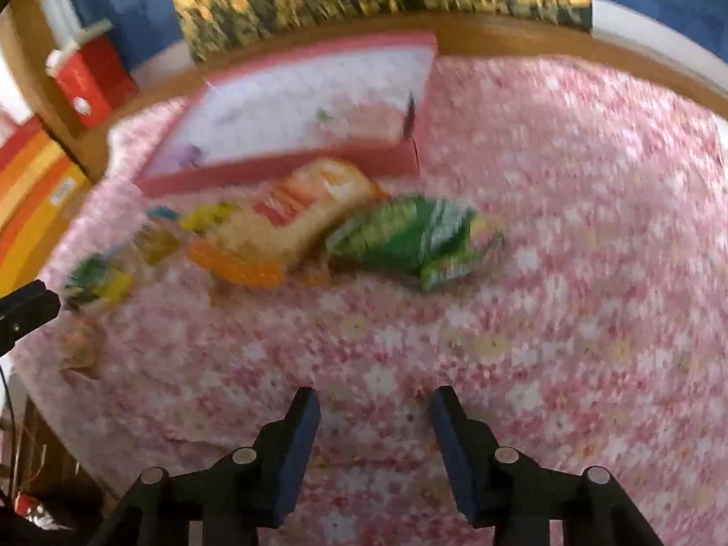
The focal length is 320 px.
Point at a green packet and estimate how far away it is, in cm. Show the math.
Location: (412, 239)
Endpoints: (339, 226), (485, 254)
Apparent size = √((485 - 339)² + (254 - 226)²) = 149 px
Physical size ≈ 6.5 cm
Distance from the camera = focal length × physical size / apparent size = 320 × 6.5 / 149 = 14.0 cm
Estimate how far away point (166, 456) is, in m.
0.116
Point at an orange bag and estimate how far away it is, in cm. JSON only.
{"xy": [292, 213], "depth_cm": 14.1}
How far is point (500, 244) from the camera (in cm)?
14.7
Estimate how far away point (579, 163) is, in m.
0.167
